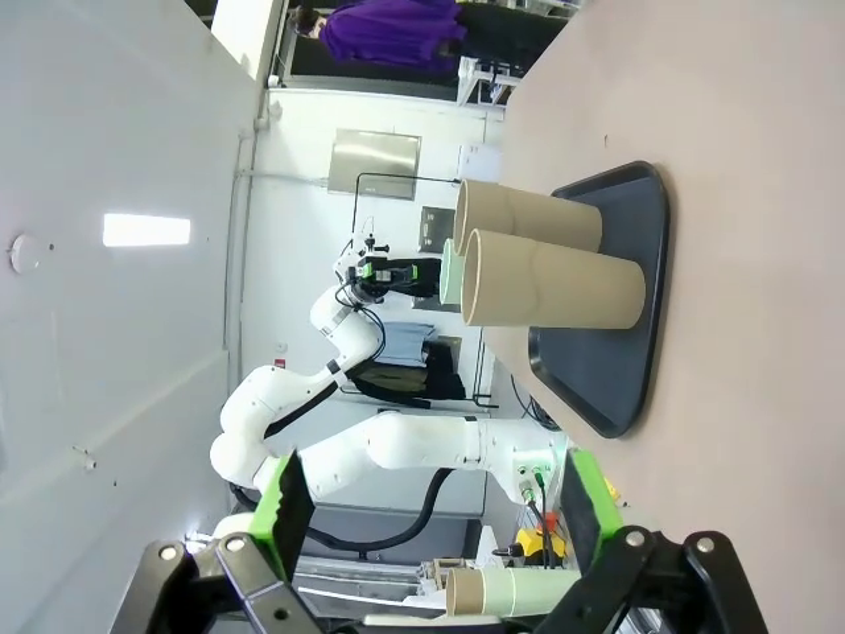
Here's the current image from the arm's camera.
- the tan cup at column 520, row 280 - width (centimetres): 7.0
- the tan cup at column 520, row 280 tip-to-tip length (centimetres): 17.0
